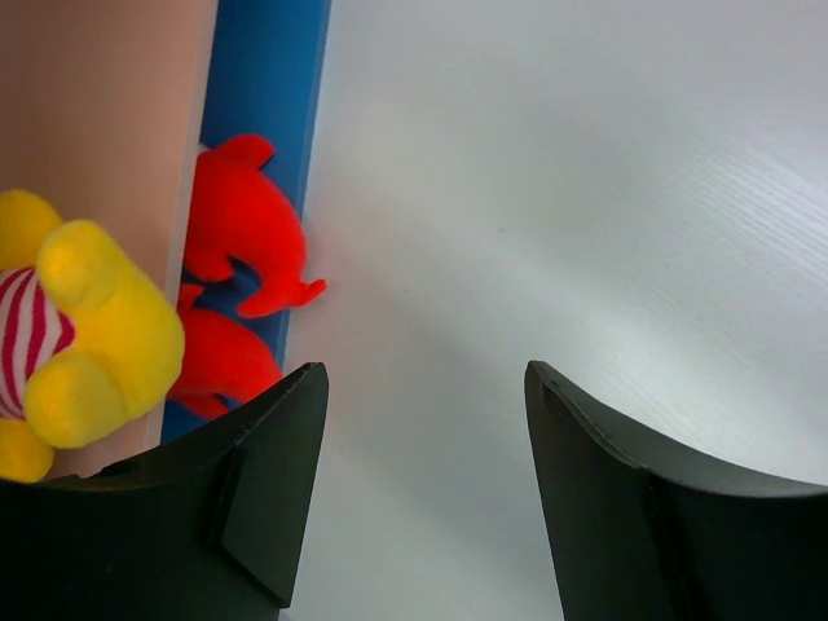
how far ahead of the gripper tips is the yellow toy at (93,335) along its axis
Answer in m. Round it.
About 0.06 m.

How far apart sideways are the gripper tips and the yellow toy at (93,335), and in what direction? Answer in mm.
Left 151 mm.

